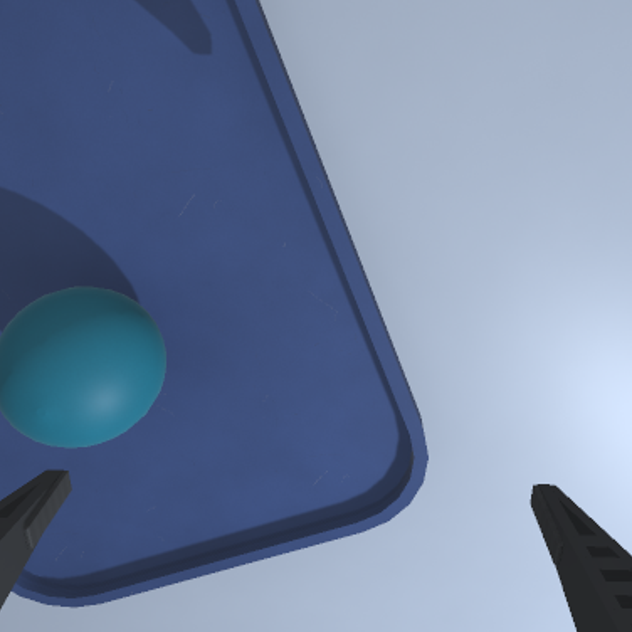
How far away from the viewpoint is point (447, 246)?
0.21m

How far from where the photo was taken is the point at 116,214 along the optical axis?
8.21 inches

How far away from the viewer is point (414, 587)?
28.8cm

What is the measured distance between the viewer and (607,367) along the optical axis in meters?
0.23

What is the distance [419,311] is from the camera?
0.22 meters

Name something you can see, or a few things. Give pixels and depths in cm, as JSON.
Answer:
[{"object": "ball", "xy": [78, 367], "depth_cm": 17.8}, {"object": "tray", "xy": [145, 180], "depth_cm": 20.2}]

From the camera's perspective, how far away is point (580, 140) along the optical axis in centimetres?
18.6
